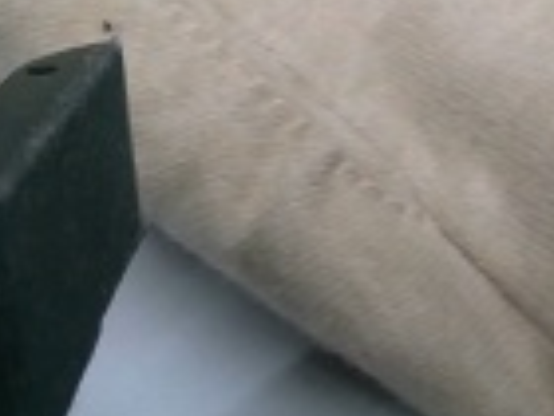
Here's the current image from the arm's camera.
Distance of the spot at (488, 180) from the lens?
~12.8 cm

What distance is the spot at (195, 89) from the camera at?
~13.0 cm

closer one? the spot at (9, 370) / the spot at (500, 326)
the spot at (9, 370)

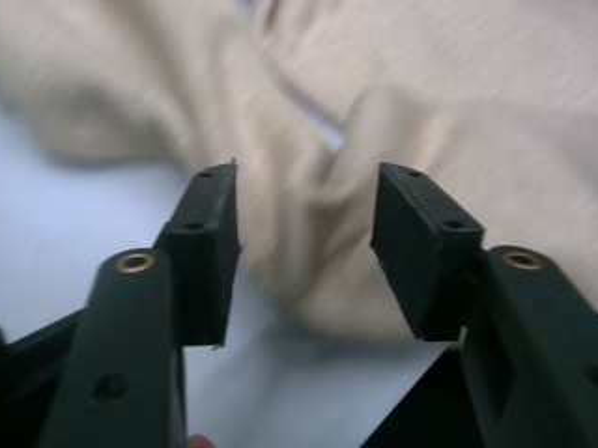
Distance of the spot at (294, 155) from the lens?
~14.1 cm

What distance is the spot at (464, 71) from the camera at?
~19.2 cm

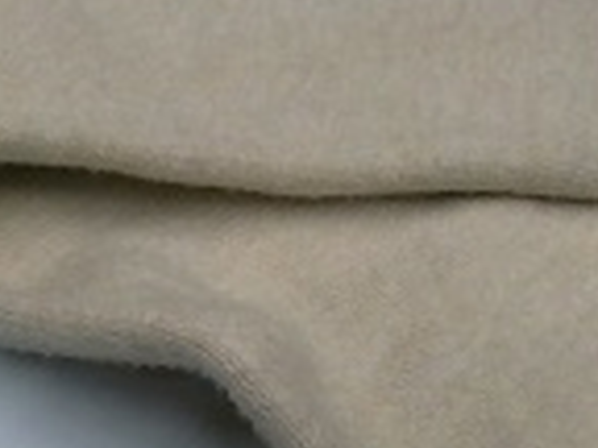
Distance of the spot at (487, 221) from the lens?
~17.1 cm

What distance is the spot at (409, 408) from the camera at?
~13.9 cm

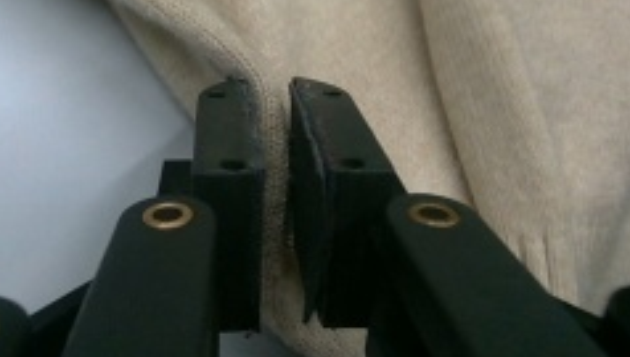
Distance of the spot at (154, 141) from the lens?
~13.3 cm

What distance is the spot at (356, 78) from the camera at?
~16.6 cm

